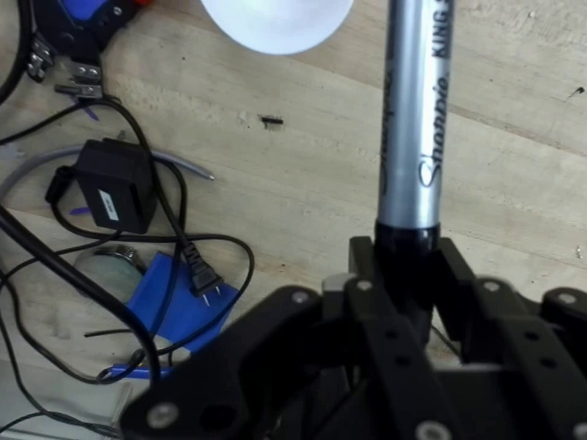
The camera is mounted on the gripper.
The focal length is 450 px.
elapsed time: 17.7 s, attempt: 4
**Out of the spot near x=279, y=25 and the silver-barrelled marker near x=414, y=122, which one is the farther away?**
the spot near x=279, y=25

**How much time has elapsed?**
17.7 s

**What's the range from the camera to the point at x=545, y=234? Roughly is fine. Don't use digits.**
thirty-six centimetres

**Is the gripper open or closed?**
Closed around a marker

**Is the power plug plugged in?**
No, the plug is lying loose, not plugged into anything.

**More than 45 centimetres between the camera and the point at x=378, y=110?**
no

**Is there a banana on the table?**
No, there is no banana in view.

